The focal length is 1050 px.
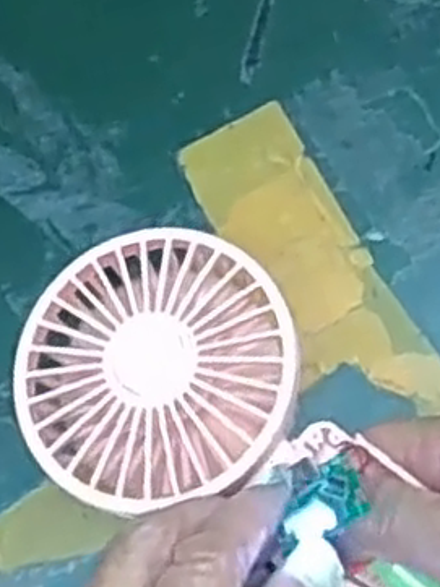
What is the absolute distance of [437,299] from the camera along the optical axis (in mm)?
375

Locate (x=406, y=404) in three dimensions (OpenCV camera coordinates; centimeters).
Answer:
(6.4, 3.8, 36.4)

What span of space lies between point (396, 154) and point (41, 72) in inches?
5.58

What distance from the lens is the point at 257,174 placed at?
15.37 inches

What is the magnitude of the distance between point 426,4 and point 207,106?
0.098 m

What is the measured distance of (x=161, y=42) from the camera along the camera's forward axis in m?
0.406

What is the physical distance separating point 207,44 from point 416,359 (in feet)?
0.479

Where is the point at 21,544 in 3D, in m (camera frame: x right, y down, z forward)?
(-0.064, 0.081, 0.366)

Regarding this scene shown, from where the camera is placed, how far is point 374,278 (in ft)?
1.239

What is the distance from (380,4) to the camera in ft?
1.326

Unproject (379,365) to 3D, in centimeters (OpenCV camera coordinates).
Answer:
(5.6, 2.5, 37.0)

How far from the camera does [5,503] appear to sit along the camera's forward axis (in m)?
0.370

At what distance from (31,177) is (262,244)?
0.296 feet

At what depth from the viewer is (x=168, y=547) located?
0.290 m

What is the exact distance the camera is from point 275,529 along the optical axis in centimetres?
29.8

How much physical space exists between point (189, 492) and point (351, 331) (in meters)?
0.090

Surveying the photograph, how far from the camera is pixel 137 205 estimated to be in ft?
1.279

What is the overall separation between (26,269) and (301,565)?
154mm
